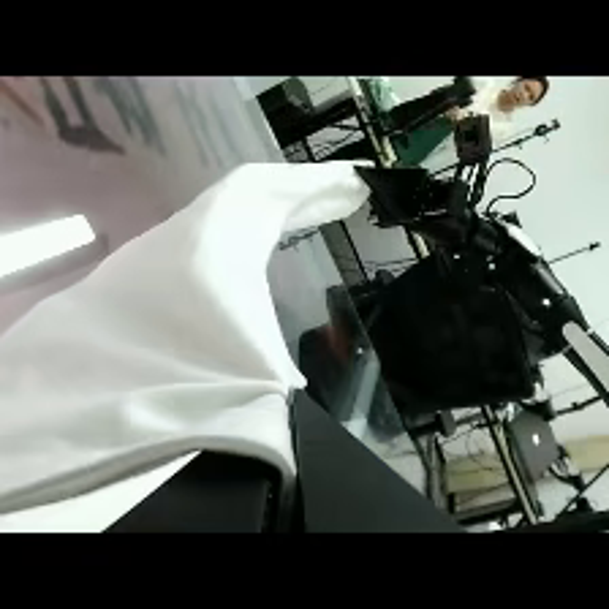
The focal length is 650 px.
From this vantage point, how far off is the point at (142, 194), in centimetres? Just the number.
66.5

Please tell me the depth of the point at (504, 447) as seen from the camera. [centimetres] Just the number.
284.7

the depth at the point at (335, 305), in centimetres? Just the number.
121.6

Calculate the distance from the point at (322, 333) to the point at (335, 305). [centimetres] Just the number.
14.8

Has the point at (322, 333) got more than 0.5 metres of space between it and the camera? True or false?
true

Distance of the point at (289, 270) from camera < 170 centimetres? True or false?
true

